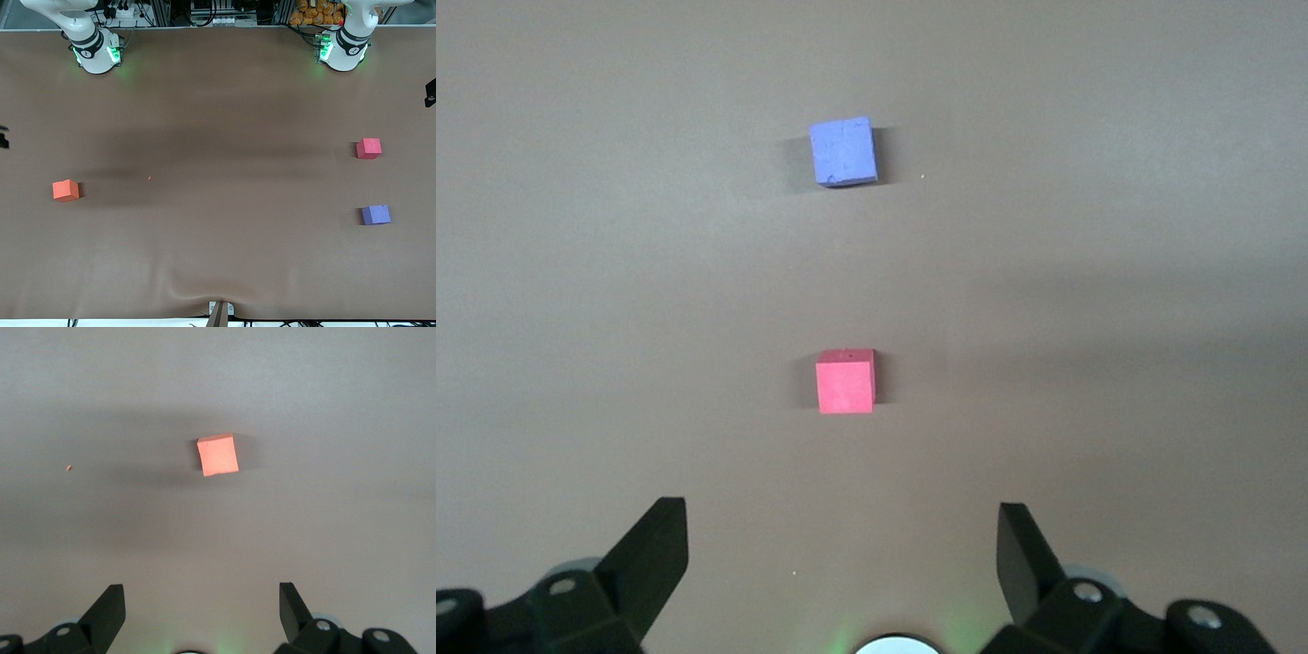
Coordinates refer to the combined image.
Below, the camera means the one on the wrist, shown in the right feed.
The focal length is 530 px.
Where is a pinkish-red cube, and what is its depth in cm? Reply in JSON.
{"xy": [845, 380], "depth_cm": 57.7}
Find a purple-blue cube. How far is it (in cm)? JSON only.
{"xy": [842, 151], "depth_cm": 53.1}
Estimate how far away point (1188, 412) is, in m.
0.631
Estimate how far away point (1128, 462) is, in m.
0.647
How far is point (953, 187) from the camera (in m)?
0.591
